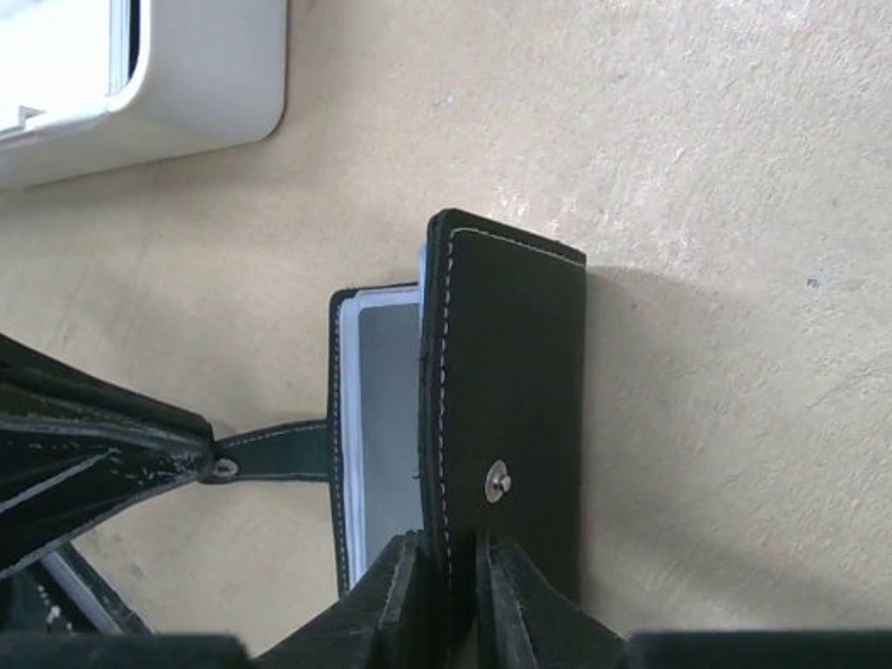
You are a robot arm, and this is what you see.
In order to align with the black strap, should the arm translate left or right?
left
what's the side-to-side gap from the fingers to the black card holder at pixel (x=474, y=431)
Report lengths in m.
right by 0.004 m
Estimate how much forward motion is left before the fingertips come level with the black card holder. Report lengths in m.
0.007 m
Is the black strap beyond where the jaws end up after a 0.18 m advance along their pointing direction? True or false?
false
